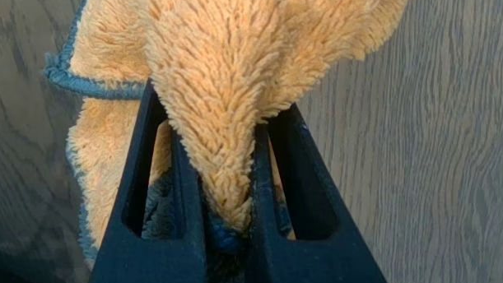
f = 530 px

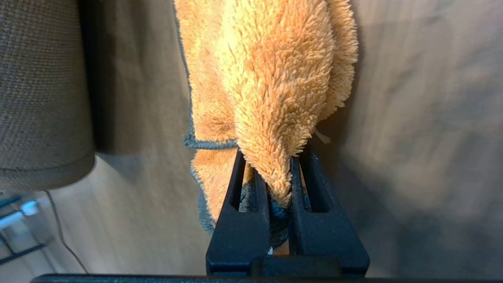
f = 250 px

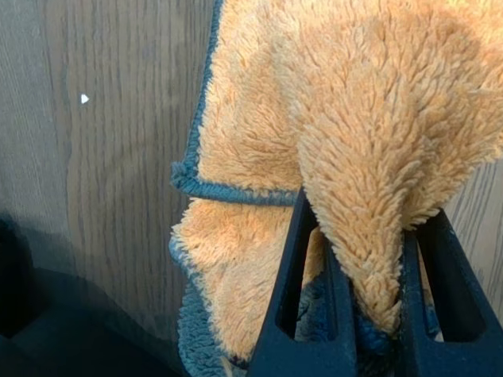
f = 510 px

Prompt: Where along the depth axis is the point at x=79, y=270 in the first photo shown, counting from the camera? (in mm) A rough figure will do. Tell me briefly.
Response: It's 549 mm away.

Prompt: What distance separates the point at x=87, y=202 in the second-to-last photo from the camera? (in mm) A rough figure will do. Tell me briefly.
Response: I'd estimate 477 mm.

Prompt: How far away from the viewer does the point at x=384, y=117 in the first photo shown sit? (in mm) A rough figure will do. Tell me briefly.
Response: 482 mm or so.

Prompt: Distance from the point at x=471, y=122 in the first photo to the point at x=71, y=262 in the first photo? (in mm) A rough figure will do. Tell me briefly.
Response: It comes to 406 mm.

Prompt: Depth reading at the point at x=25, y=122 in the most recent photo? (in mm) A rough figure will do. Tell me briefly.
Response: About 485 mm.

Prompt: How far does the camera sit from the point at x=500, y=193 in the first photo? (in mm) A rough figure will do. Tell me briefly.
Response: Close to 541 mm.

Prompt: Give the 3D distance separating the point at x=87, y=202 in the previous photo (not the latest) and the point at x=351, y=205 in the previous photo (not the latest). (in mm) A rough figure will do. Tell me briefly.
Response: It comes to 508 mm.

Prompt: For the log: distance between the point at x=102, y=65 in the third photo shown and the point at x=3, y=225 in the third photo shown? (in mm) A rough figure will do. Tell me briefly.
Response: Straight line: 193 mm.

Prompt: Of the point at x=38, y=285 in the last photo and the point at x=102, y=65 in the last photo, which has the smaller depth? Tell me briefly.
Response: The point at x=102, y=65 in the last photo is nearer.

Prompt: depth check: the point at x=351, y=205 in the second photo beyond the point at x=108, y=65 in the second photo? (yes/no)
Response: no

